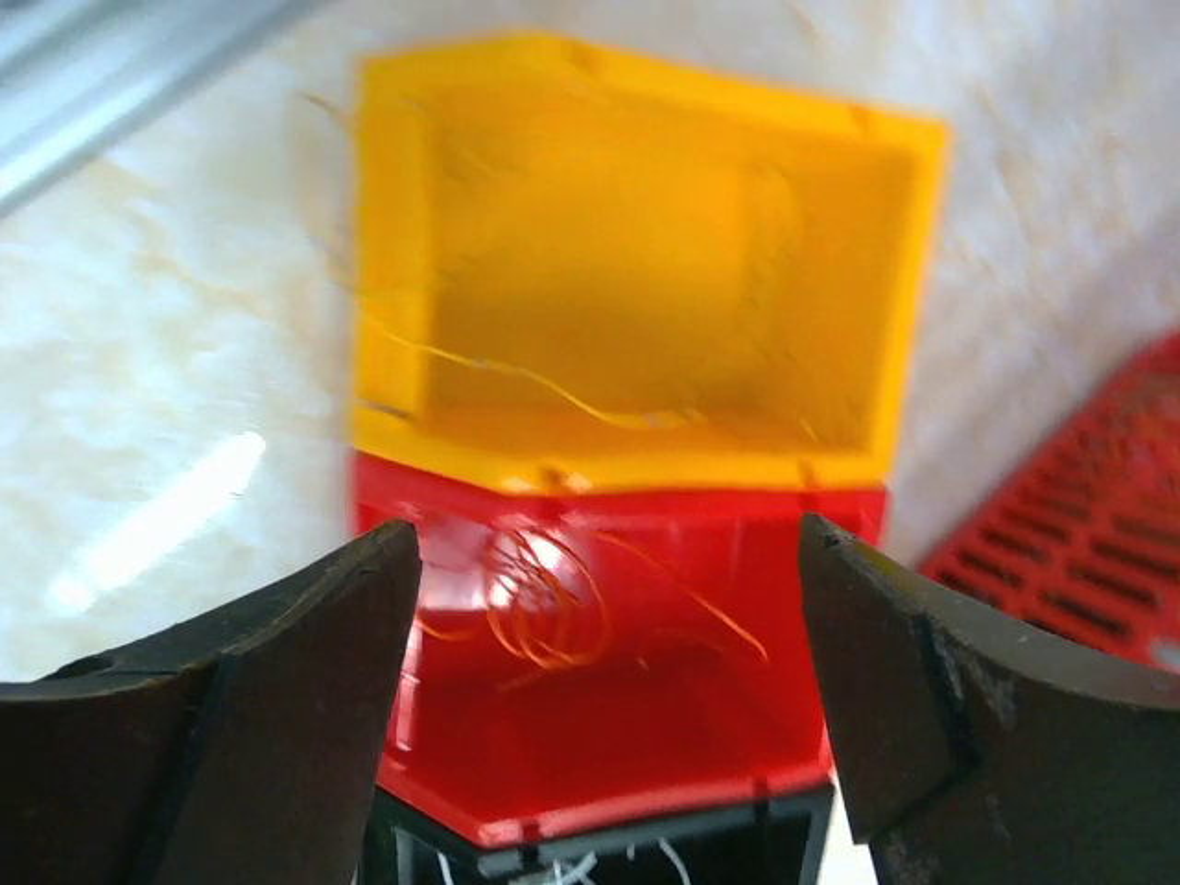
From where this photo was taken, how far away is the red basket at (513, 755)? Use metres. 0.263 metres
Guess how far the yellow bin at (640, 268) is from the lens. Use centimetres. 28.2 centimetres
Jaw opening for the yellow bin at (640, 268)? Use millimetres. 119 millimetres
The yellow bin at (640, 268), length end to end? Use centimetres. 18.2 centimetres
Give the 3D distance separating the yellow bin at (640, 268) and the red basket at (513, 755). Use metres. 0.190 metres
